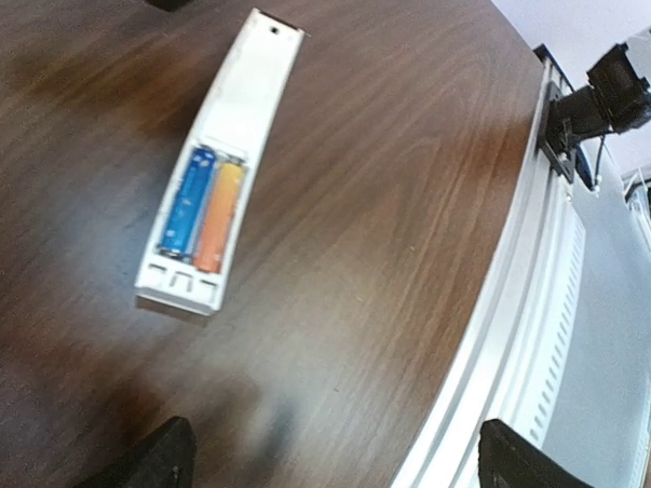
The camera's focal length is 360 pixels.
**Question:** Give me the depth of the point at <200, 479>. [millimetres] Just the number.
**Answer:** 115

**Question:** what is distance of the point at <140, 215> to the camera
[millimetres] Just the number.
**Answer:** 133

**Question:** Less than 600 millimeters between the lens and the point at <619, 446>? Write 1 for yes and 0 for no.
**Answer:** 1

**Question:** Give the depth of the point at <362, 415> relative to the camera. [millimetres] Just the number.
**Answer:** 157

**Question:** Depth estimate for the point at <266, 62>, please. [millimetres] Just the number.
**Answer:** 155

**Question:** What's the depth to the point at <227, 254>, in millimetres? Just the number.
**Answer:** 125

